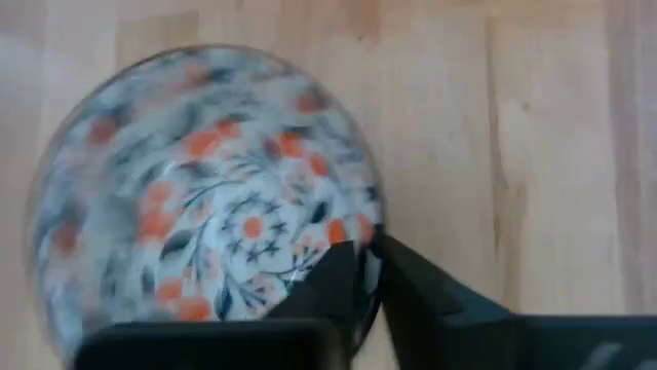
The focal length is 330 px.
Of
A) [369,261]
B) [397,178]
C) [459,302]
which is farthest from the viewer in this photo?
[397,178]

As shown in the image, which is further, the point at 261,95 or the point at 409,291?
the point at 261,95

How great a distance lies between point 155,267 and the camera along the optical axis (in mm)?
126

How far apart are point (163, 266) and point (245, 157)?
52mm

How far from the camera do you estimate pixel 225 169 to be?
128 millimetres

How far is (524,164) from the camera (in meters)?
0.138

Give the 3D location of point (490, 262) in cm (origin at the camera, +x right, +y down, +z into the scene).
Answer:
(6.6, 3.1, 13.8)

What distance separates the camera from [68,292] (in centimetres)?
11.0

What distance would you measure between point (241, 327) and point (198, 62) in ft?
0.338

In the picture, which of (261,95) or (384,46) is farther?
(384,46)

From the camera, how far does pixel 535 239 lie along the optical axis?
136 millimetres

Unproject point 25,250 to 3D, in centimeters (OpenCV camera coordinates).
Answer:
(-16.3, 3.3, 17.5)

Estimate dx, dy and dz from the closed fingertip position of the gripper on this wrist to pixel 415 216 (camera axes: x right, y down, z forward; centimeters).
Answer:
(2.6, -0.7, 3.5)

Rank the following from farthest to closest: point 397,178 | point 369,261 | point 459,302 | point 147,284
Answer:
point 397,178 > point 147,284 > point 369,261 > point 459,302

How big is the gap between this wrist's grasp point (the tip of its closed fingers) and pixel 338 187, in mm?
22

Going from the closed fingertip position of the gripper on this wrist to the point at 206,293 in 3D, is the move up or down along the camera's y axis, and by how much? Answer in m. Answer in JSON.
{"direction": "down", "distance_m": 0.022}

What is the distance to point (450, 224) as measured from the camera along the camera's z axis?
0.464 feet

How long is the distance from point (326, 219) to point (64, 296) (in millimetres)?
91

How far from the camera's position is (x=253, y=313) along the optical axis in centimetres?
12.7

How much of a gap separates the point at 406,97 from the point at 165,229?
11.4 centimetres

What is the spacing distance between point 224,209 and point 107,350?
3.78 inches

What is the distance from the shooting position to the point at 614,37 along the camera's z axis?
13.6 cm

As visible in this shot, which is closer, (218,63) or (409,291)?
(409,291)

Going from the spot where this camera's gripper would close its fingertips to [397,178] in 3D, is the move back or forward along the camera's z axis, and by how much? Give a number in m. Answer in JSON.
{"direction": "forward", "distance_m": 0.037}

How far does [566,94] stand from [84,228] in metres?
0.194

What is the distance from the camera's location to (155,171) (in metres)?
0.125

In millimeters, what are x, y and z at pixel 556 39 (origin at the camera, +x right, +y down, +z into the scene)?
(96, -63, 140)
